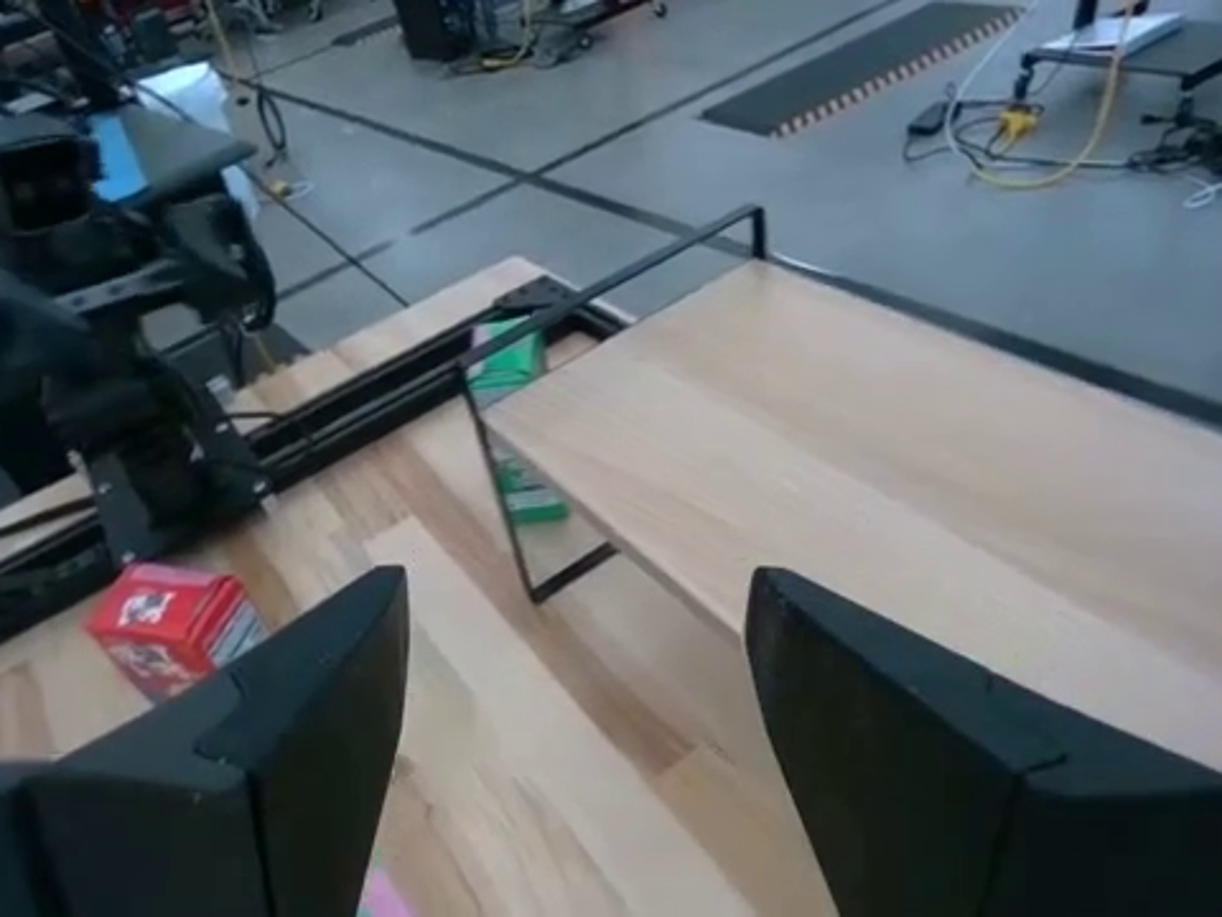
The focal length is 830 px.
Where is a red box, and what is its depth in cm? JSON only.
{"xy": [171, 625], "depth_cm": 40.2}
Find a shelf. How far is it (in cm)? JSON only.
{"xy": [879, 485], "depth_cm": 33.3}
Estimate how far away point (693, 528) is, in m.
0.338
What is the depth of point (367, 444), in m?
0.695
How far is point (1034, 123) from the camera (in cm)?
293.4
